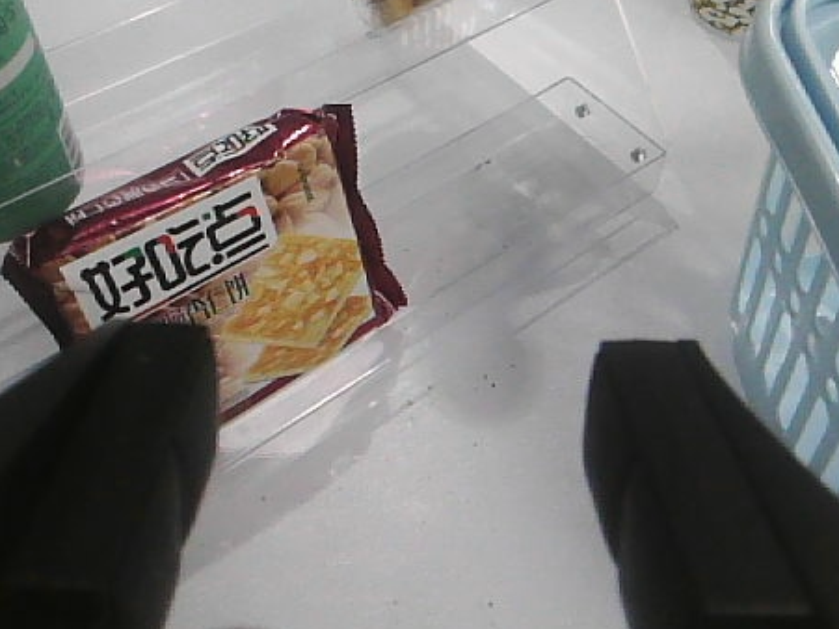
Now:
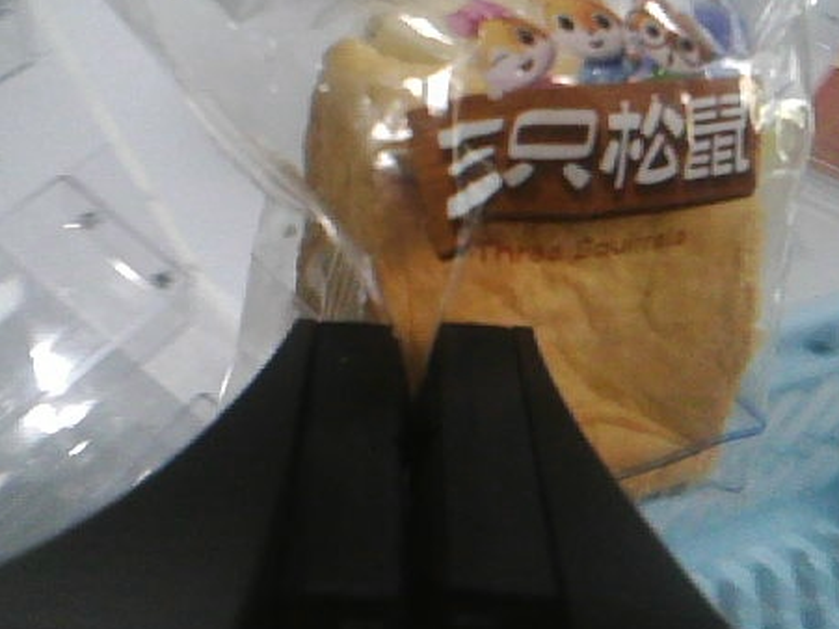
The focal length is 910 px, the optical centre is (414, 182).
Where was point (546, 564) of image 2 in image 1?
on the gripper
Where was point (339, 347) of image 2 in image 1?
on the gripper
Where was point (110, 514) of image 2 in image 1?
on the gripper
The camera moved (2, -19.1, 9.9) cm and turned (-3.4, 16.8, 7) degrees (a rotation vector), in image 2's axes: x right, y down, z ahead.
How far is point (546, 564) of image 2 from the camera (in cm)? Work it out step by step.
Match in image 1: it moves with the camera, so can't triangulate
Depth by eye ≈ 7.3 cm
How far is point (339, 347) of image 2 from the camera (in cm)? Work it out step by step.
Match in image 1: it moves with the camera, so can't triangulate
Depth by eye ≈ 11.0 cm
